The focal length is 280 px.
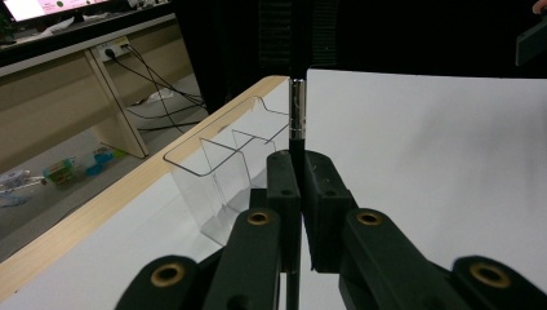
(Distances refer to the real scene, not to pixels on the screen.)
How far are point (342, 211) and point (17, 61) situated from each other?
1.090 metres

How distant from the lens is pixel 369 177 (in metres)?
0.329

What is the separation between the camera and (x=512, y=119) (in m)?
0.366

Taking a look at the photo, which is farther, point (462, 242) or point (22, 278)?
point (22, 278)

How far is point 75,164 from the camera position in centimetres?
178.4

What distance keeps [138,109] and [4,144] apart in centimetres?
121.1

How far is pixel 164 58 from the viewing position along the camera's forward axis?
64.91 inches

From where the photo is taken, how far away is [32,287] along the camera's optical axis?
0.283 m

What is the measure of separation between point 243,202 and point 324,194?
0.193 meters

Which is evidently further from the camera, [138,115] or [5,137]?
[138,115]

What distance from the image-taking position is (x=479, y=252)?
234 millimetres

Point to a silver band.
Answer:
(297, 116)

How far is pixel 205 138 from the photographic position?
0.272 metres

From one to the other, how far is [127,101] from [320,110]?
1.421 metres

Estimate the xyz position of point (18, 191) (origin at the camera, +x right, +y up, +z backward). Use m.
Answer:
(-1.562, -0.223, -1.698)

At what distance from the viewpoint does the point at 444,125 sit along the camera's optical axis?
38.2cm

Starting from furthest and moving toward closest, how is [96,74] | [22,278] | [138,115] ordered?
[138,115] → [96,74] → [22,278]

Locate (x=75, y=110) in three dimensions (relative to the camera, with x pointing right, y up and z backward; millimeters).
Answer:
(-974, 220, -1362)
